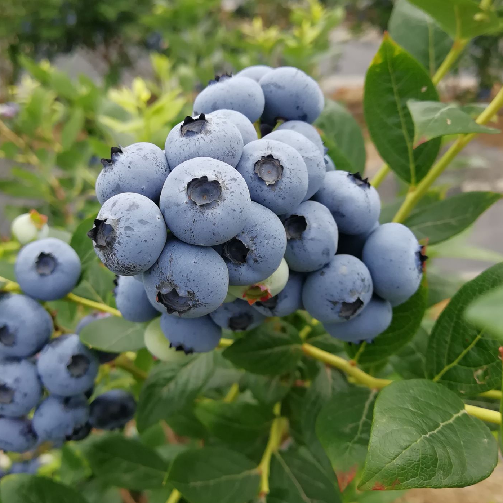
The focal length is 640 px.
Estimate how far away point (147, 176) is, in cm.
12.3
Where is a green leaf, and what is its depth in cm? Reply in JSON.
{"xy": [395, 113], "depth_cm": 18.0}
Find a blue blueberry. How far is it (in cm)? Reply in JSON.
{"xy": [205, 201], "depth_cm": 11.5}
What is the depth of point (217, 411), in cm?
21.5
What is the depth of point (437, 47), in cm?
21.9
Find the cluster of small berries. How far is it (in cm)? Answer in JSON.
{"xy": [247, 223], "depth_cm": 12.3}
